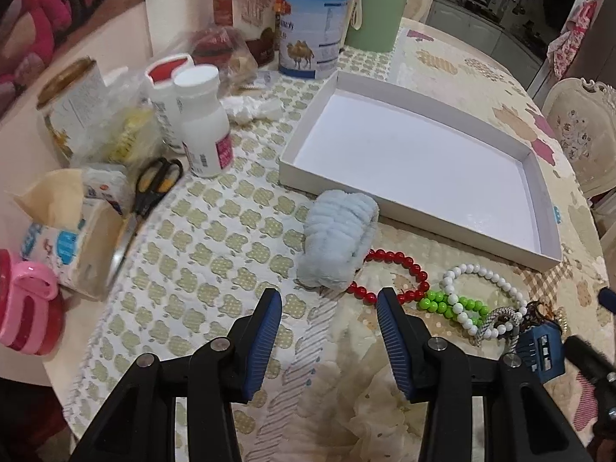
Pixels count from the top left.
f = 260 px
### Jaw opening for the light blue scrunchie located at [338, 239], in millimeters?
approx. 56 mm

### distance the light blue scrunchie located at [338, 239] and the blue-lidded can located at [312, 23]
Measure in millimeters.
approx. 305 mm

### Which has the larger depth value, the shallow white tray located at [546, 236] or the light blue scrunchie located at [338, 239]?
the shallow white tray

